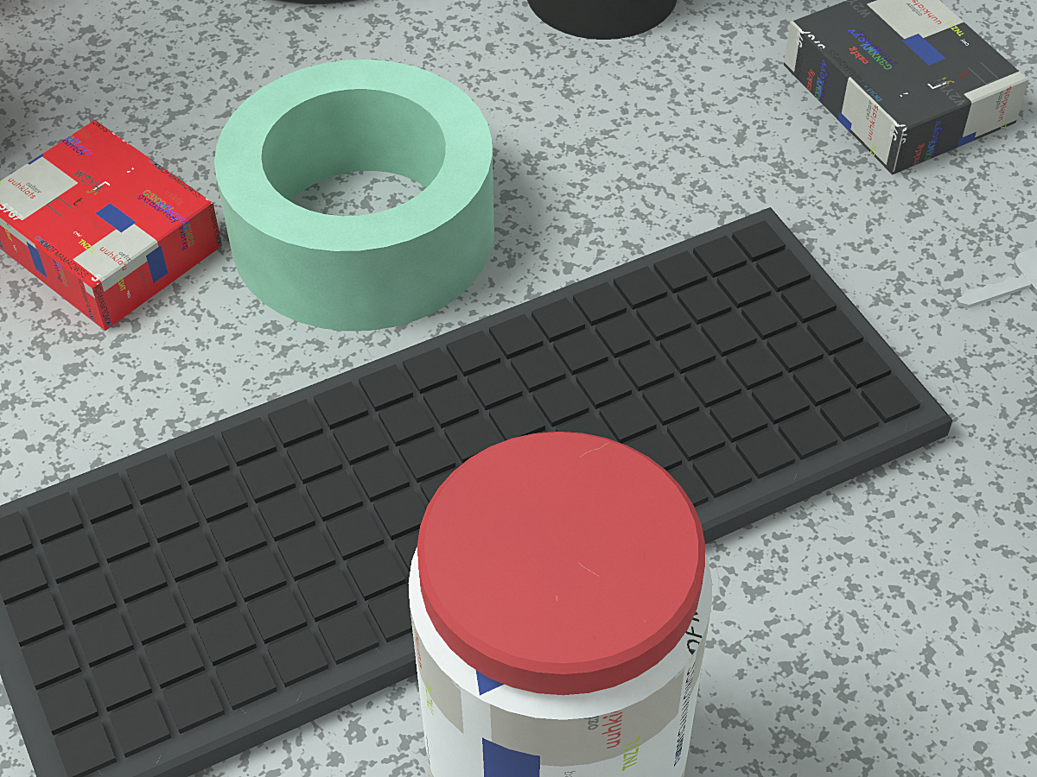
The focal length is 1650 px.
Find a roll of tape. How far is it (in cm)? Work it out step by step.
Location: (349, 136)
Opposite edges: (221, 200), (493, 190)
Size in the image = sqrt((493 - 221)**2 + (200 - 190)**2) = 272 px
True size ~ 11.0 cm
Distance = focal length * true size / size in the image = 1650 * 11.0 / 272 = 66.7 cm
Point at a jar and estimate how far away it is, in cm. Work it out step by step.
Location: (559, 613)
Opposite edges: (410, 604), (711, 604)
Size in the image = 711 - 410 = 301 px
True size ~ 8.2 cm
Distance = focal length * true size / size in the image = 1650 * 8.2 / 301 = 45.0 cm
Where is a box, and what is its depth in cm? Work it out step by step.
Location: (904, 77)
Opposite edges: (846, 128), (957, 17)
Size in the image = sqrt((957 - 846)**2 + (128 - 17)**2) = 157 px
True size ~ 7.6 cm
Distance = focal length * true size / size in the image = 1650 * 7.6 / 157 = 79.9 cm
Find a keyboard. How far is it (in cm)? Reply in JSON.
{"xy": [334, 479], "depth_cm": 61.5}
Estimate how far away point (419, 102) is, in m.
0.699
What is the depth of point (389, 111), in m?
0.712
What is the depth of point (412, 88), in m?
0.705
